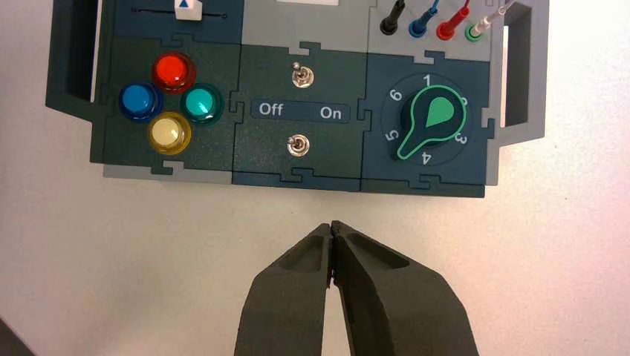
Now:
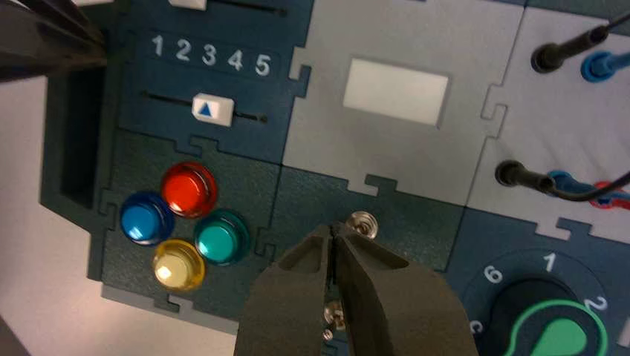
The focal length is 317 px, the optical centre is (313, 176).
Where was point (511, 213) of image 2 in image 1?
[396, 52]
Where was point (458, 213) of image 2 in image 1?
[364, 58]
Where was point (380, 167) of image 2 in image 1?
[307, 35]
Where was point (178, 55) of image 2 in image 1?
out of view
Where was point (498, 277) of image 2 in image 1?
[399, 96]
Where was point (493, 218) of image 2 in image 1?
[386, 57]
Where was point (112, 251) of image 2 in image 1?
[112, 134]
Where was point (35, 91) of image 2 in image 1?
[39, 21]
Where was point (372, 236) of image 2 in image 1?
[311, 81]
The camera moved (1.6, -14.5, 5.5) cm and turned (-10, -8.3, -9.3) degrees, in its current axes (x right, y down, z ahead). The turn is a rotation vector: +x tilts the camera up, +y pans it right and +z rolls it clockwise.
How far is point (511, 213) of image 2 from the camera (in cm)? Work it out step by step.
Match in image 1: (396, 52)
Lens distortion: small
Corrected for the turn = (396, 52) rotated by (10, 8.3, 9.3) degrees = (485, -5)
Parallax in y = -5 - 213 = -218 px
Pixels from centre = -5 - 176 = -181 px
Depth = (focal length · move down - pixels from centre · move ahead) / parallax = (317 · (-14.5) - (-181) · 5.5) / (-218) = (-4596.5 - (-995.5)) / (-218) = -3601 / (-218) = 16.5 cm
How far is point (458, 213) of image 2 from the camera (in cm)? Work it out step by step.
Match in image 1: (364, 58)
Lens distortion: small
Corrected for the turn = (364, 58) rotated by (10, 8.3, 9.3) degrees = (445, -1)
Parallax in y = -1 - 213 = -214 px
Pixels from centre = -1 - 176 = -177 px
Depth = (focal length · move down - pixels from centre · move ahead) / parallax = (317 · (-14.5) - (-177) · 5.5) / (-214) = (-4596.5 - (-973.5)) / (-214) = -3623 / (-214) = 16.9 cm
